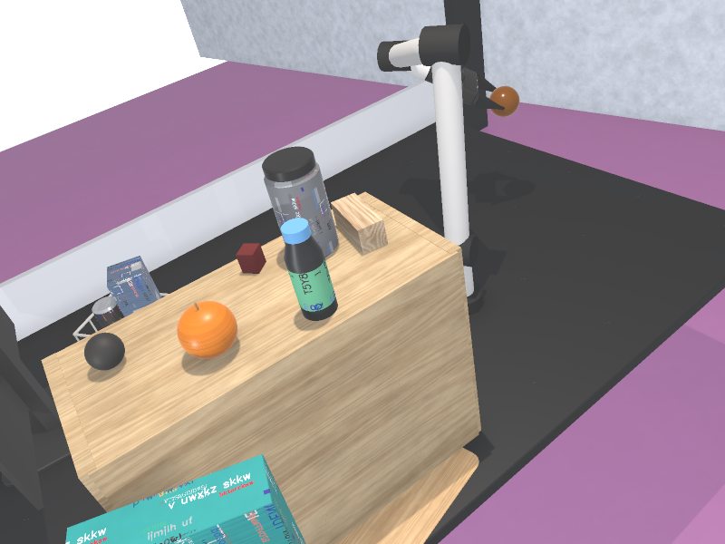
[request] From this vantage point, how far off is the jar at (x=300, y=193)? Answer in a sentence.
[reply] The camera is separated from the jar at (x=300, y=193) by 707 mm.
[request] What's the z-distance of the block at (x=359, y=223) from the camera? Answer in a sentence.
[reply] Along the camera's viewing axis, the block at (x=359, y=223) is 756 mm out.
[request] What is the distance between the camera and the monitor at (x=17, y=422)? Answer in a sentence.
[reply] The monitor at (x=17, y=422) lies at roughly 991 mm from the camera.
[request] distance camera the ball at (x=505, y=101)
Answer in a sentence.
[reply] From the viewpoint of this photo, the ball at (x=505, y=101) is 1234 mm away.
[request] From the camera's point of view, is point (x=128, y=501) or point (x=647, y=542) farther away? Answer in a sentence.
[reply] Out of point (x=647, y=542) and point (x=128, y=501), the one further from the camera is point (x=647, y=542).
